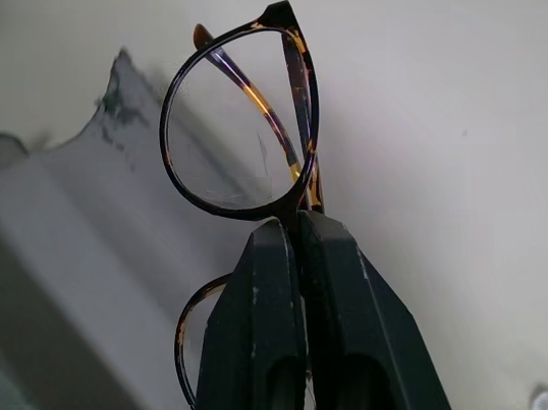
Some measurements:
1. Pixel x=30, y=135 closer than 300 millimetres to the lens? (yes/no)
Yes
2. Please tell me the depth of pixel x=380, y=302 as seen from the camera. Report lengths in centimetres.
About 6.8 centimetres from the camera.
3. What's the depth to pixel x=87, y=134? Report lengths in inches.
Somewhere near 7.6 inches.
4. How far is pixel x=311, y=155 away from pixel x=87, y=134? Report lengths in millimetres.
Best guess: 137 millimetres.
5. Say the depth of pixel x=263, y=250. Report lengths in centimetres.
The depth is 7.7 centimetres.
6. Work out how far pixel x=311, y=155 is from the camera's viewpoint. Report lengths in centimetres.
That's 10.4 centimetres.
